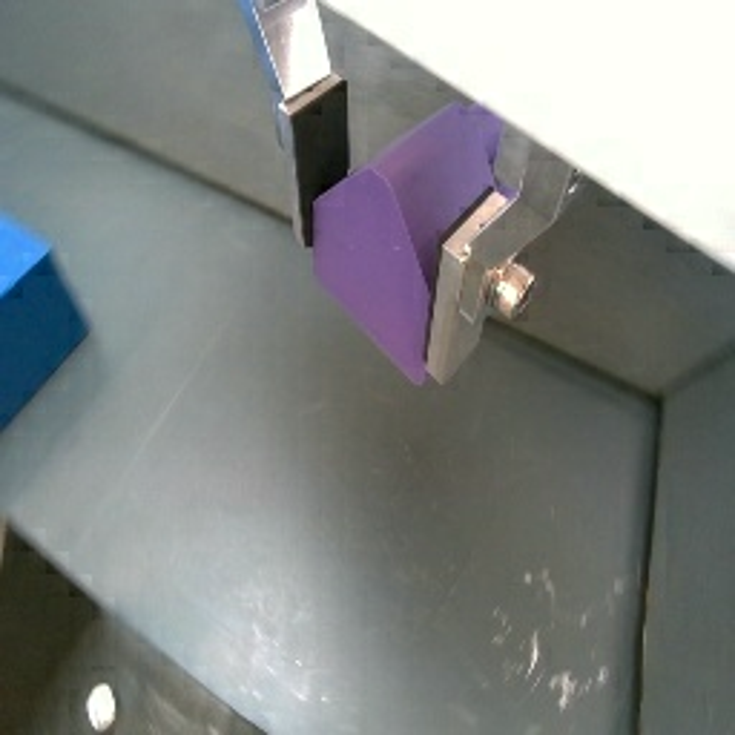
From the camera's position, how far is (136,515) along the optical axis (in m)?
0.22

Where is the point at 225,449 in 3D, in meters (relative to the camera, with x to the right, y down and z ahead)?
(-0.072, 0.033, 0.241)

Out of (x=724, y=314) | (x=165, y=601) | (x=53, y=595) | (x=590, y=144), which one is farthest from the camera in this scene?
(x=724, y=314)

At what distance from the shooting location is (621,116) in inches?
2.43

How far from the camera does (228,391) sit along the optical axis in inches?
10.17

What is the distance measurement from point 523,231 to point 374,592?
0.15m

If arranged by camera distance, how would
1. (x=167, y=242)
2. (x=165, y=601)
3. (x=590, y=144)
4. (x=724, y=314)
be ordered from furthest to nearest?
(x=167, y=242)
(x=724, y=314)
(x=165, y=601)
(x=590, y=144)

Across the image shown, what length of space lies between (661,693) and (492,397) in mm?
126

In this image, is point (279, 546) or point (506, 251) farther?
point (279, 546)

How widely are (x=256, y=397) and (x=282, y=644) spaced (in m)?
0.10

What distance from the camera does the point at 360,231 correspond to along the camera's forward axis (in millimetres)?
133

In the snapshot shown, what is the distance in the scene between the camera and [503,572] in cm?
21.4

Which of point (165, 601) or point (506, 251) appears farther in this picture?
point (165, 601)

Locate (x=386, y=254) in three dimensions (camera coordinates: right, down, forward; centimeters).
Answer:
(0.8, -2.4, 12.8)

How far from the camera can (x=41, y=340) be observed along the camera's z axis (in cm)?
24.8

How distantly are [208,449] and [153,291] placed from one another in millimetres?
103

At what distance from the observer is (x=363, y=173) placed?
4.79 inches

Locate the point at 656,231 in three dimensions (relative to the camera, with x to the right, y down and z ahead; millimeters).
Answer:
(163, -56, 243)

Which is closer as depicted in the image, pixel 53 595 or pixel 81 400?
pixel 53 595

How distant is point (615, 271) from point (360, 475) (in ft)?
0.55

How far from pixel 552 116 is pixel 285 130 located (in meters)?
0.08

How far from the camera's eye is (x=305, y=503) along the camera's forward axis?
0.23m

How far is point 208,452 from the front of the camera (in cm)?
24.0
